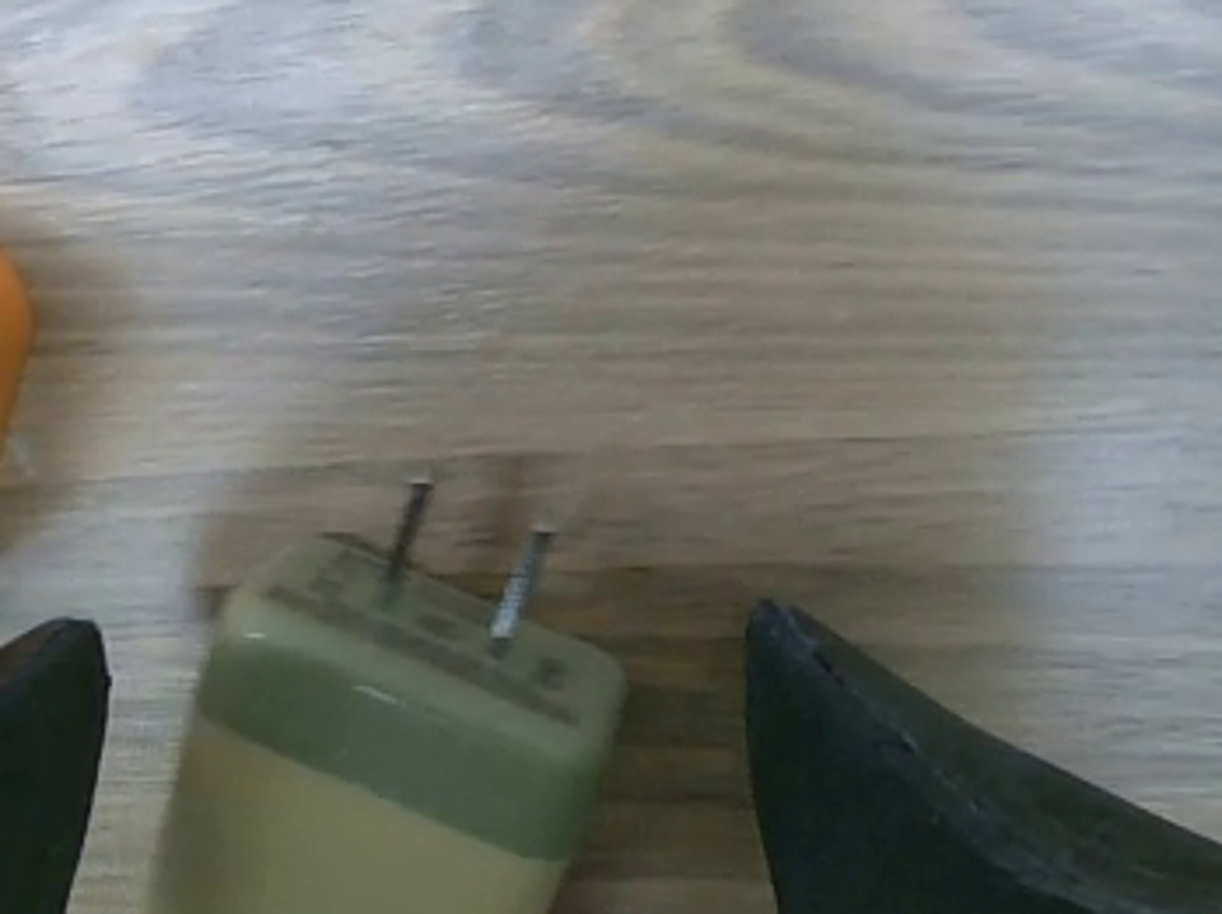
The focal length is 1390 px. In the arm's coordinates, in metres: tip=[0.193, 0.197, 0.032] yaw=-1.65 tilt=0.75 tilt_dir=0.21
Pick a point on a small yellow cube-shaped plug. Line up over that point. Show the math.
Small yellow cube-shaped plug: pixel (397, 751)
Spot straight below the gripper: (421, 651)
Gap right in the picture: about 0.004 m
Gap up in the picture: about -0.003 m
Picture right, in the arm's axes = (cos(yaw), sin(yaw)) = (cos(-1.65), sin(-1.65)) = (-0.079, -0.997)
Picture up, in the arm's axes = (-sin(yaw), cos(yaw)) = (0.997, -0.079)
Move = gap right * picture right + gap up * picture up = 0.004 * (-0.079, -0.997) + (-0.003) * (0.997, -0.079) = (-0.003, -0.004) m
New position = tip + move = (0.193, 0.197) + (-0.003, -0.004) = (0.190, 0.193) m
Length of the move = sqrt((-0.003)^2 + (-0.004)^2) = 0.005 m
Lined up already (within 0.02 m)? 0.005 < 0.02, so yes
